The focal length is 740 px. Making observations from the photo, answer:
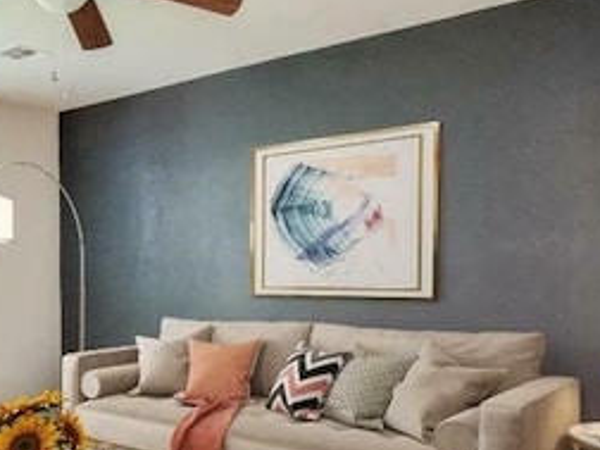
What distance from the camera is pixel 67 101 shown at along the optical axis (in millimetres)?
5386

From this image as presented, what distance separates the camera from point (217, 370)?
4.01 m

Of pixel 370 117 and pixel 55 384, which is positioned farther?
pixel 55 384

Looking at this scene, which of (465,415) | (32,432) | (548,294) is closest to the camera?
(32,432)

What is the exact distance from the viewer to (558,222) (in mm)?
3751

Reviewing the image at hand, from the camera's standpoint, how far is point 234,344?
13.8 ft

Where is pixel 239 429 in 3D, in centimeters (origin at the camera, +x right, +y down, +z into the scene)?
(-30, 98, 352)

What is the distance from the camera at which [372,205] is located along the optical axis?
424cm

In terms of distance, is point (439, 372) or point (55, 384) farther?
point (55, 384)

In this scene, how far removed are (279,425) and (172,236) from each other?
1986 millimetres

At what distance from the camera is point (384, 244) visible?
420cm

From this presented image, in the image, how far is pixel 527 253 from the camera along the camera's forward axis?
12.5 feet

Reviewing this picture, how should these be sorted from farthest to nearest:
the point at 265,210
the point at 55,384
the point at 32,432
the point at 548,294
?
the point at 55,384 > the point at 265,210 > the point at 548,294 > the point at 32,432

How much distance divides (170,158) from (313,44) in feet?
4.37

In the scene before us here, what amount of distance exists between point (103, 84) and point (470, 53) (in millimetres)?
2403

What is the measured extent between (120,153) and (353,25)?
2.13m

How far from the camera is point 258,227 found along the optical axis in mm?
4657

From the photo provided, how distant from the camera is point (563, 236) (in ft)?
12.3

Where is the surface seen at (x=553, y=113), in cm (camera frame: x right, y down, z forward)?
(116, -52, 378)

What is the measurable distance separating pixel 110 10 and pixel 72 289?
2699 millimetres

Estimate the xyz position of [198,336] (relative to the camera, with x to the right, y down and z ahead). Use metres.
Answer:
(-0.63, 0.68, 4.44)

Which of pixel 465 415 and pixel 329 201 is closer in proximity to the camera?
pixel 465 415

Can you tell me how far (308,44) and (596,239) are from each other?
1848mm
